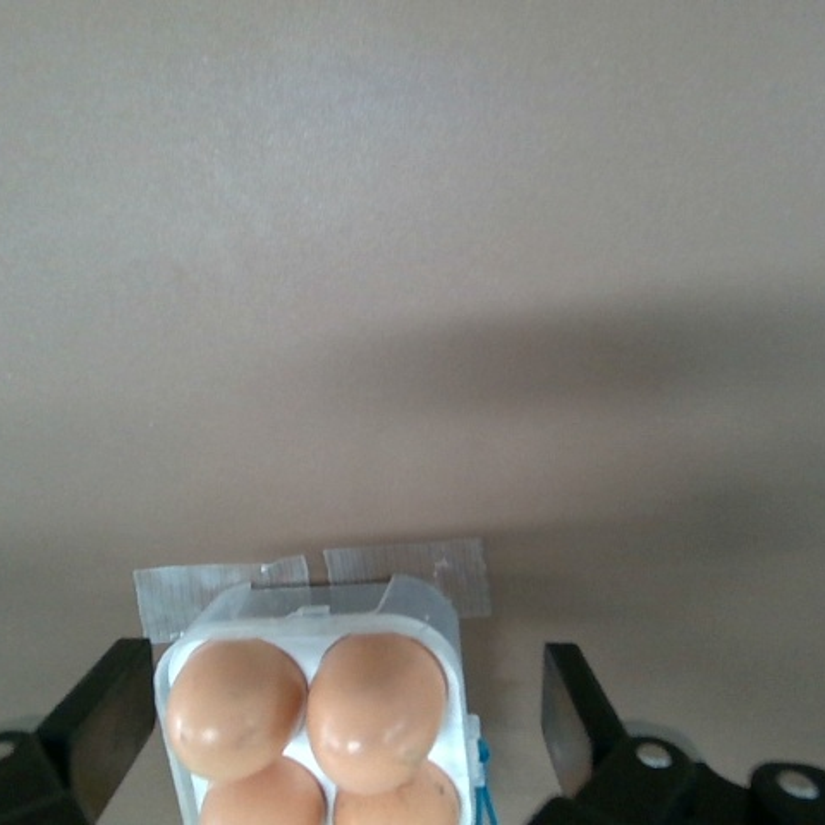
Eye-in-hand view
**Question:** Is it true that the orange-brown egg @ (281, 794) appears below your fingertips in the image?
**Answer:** yes

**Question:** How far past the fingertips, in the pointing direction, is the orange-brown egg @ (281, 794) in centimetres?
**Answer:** about 2.4 cm

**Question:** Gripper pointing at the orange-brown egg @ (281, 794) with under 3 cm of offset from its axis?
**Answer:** no

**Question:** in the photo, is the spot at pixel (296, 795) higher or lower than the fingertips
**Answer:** lower

